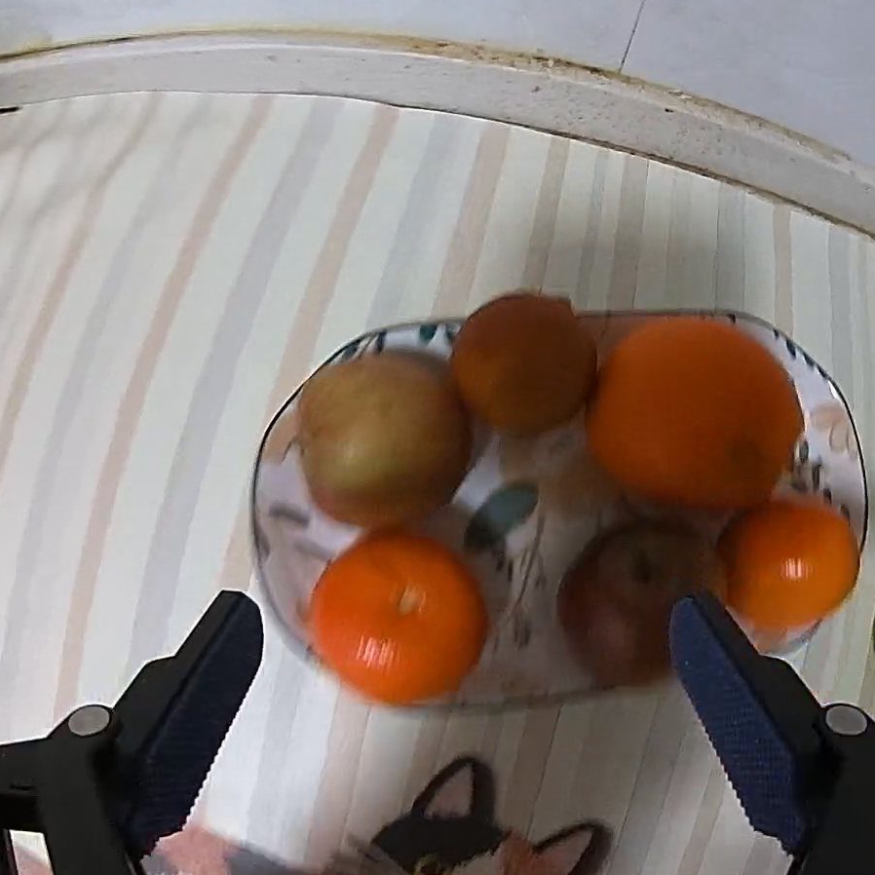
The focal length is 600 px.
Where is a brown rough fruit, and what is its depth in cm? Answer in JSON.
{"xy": [523, 361], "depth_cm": 20.7}
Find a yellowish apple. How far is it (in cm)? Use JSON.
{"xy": [387, 439], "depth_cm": 19.7}
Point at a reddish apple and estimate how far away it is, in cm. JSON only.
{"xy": [626, 600], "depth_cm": 19.1}
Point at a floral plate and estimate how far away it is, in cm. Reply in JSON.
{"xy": [845, 444], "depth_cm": 24.8}
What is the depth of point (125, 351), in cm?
27.3
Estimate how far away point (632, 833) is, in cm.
22.7
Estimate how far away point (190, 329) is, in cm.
27.7
